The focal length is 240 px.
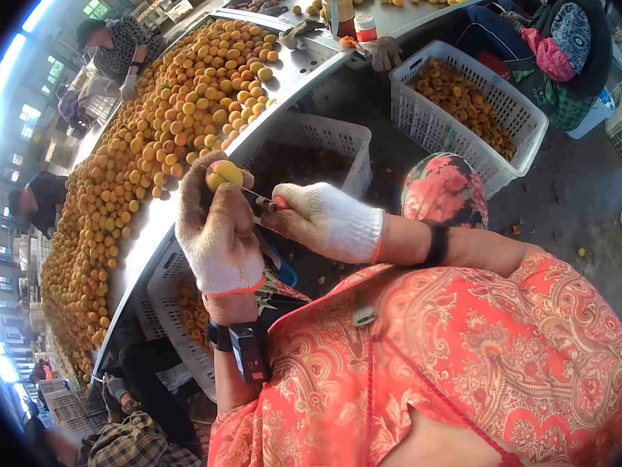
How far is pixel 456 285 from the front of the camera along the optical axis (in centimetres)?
17.9

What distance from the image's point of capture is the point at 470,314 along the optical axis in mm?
150

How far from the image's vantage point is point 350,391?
159 mm

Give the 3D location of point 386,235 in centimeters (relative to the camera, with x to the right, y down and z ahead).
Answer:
(7.4, 0.2, 22.5)

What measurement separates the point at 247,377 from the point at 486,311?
23.1cm

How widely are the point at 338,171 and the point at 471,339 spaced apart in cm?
71.2

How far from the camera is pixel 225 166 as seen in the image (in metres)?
0.203

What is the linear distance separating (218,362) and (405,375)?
221 mm

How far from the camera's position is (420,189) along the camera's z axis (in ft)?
1.190

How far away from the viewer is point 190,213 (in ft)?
0.660

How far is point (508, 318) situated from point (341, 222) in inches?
6.76

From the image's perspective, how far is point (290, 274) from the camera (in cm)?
86.3

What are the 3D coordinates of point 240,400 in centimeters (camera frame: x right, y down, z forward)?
(-9.1, 20.5, 23.2)

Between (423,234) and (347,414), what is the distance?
0.599 feet

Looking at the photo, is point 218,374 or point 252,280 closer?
point 252,280

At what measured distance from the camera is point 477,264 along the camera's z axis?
21.0cm

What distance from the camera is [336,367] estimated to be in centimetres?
18.4

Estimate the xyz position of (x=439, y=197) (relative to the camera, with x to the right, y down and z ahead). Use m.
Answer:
(0.201, -0.056, 0.331)

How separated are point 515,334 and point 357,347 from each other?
13.9 cm
